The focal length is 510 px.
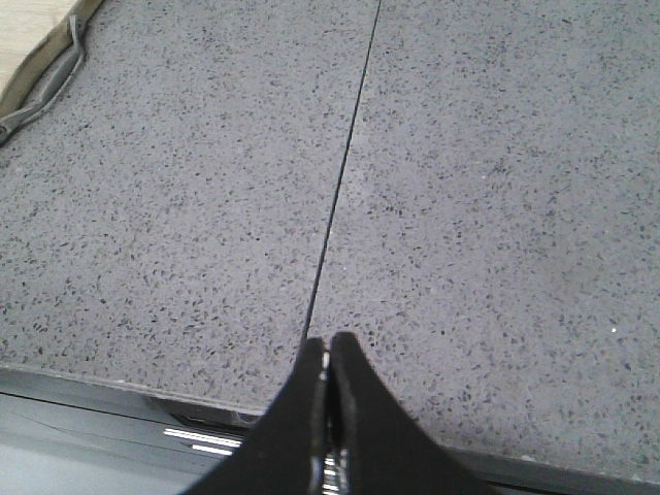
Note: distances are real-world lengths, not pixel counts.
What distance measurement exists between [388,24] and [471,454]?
274mm

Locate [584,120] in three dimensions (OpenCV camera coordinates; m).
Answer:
(0.146, -0.065, 0.290)

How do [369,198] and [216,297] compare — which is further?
[369,198]

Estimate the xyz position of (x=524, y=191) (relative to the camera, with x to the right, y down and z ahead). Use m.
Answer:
(0.104, -0.023, 0.268)

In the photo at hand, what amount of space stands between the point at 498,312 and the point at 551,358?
2.8 centimetres

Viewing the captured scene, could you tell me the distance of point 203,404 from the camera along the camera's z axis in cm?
22.3

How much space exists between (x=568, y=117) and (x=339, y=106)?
0.132 m

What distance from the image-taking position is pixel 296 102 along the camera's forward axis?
0.316 metres

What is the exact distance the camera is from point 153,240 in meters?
0.271

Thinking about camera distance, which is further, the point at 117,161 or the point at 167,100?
the point at 167,100

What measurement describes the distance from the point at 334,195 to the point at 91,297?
0.442 feet

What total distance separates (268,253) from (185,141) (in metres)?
0.098

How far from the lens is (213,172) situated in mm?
292

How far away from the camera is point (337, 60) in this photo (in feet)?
1.096

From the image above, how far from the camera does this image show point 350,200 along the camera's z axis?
0.898ft

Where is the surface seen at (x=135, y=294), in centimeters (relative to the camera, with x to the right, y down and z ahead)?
(-9.5, 2.9, 25.4)

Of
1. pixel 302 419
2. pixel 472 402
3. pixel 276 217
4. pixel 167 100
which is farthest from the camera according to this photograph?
pixel 167 100

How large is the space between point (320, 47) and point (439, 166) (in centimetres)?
12.6

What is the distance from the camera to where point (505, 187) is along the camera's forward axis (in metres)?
0.270

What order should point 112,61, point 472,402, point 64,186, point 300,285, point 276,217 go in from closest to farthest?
1. point 472,402
2. point 300,285
3. point 276,217
4. point 64,186
5. point 112,61

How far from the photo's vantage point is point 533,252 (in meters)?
0.248

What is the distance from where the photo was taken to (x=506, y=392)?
21.4cm
